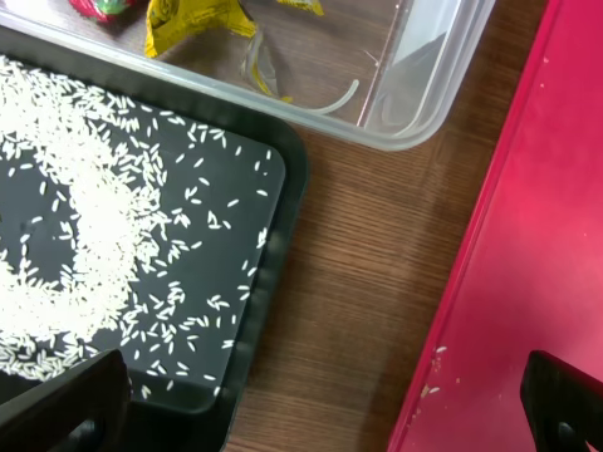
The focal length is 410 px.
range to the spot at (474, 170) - 9 inches.
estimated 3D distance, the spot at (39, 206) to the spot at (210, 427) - 6 inches.
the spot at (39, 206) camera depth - 9 inches.
